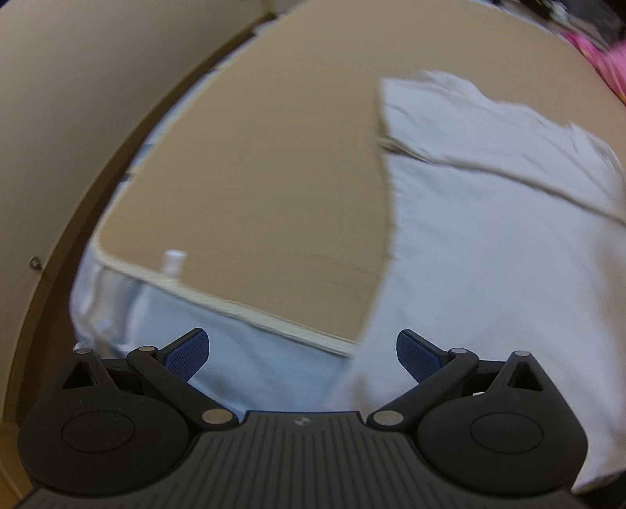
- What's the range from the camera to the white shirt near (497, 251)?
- Roughly 246 millimeters.
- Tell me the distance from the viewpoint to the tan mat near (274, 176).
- Roughly 318 millimeters.
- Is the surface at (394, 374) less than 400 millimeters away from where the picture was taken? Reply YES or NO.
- YES.
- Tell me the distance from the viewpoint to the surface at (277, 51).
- Roughly 477 millimeters.
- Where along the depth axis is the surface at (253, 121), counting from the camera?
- Roughly 369 millimeters.
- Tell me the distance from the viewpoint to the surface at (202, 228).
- Roughly 297 millimeters.
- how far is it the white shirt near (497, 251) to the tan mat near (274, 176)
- Roughly 251 millimeters.
